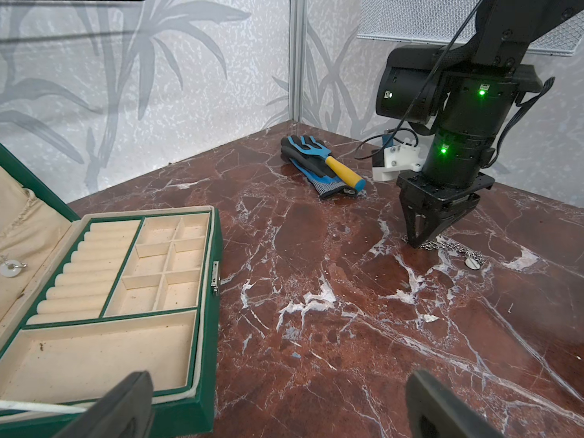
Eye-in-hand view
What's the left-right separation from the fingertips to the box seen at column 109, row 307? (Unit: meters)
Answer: 0.152 meters to the left.
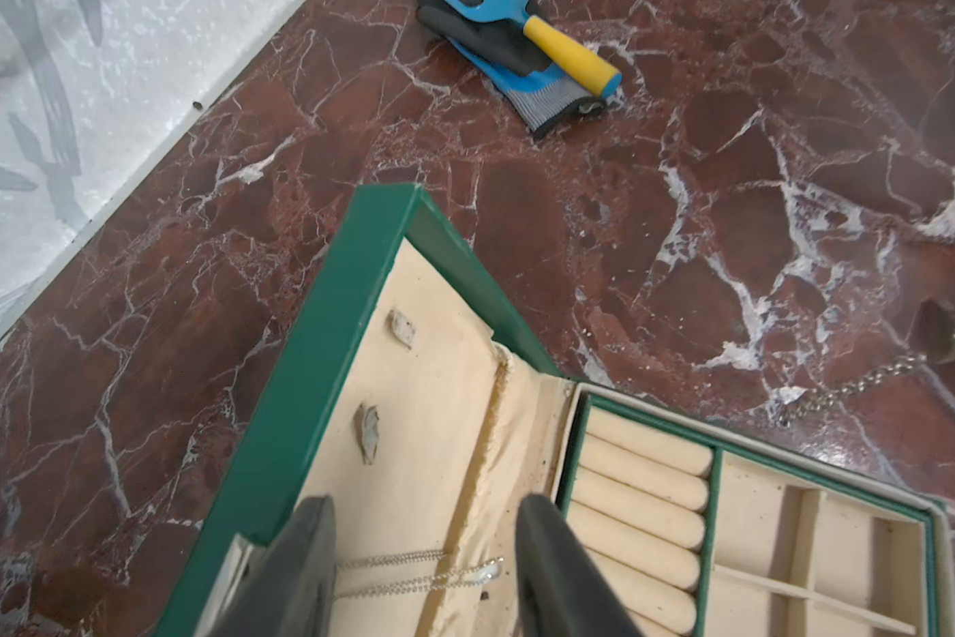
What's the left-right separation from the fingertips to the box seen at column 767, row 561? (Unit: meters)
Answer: 0.171 meters to the right.
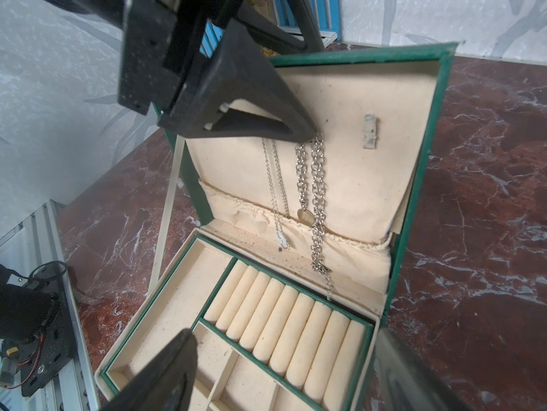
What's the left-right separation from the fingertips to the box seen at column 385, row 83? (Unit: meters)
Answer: 0.051 meters to the right.
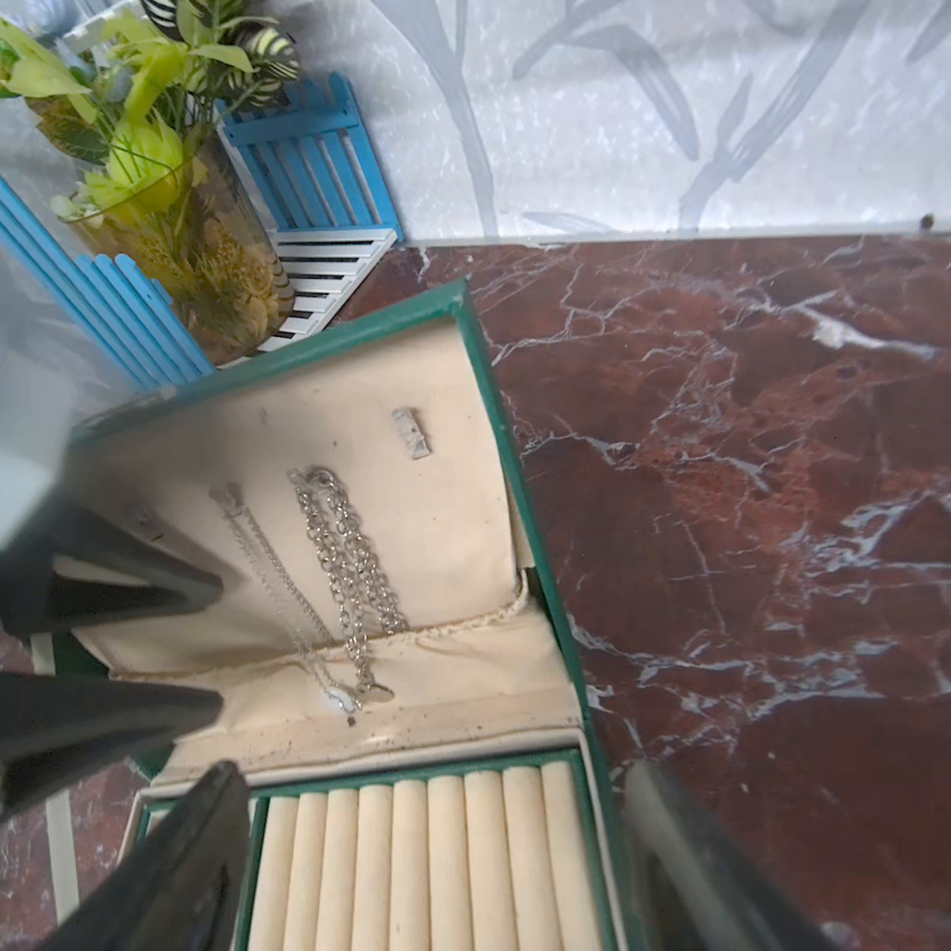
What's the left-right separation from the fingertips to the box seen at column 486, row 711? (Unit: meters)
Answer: 0.020 meters to the right.
